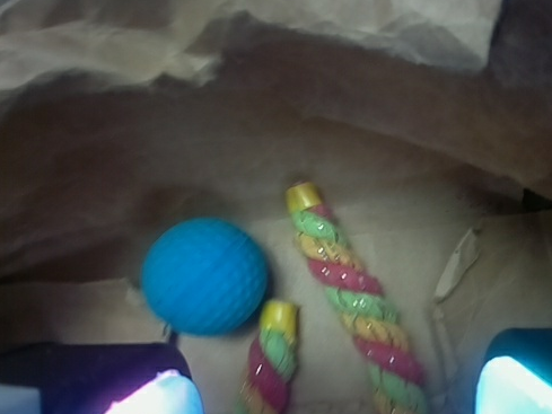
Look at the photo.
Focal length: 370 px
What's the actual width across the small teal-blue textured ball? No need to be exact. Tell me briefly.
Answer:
About 4 cm across.
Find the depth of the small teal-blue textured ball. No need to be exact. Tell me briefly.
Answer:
11 cm.
